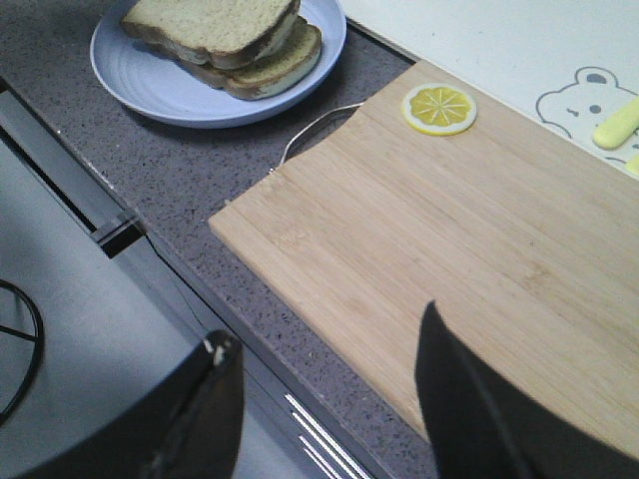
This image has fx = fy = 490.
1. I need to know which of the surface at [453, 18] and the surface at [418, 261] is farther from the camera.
The surface at [453, 18]
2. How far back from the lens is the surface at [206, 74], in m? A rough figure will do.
Roughly 0.43 metres
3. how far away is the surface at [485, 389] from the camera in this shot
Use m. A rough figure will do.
Roughly 0.08 metres
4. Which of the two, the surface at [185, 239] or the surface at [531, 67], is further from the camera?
The surface at [531, 67]
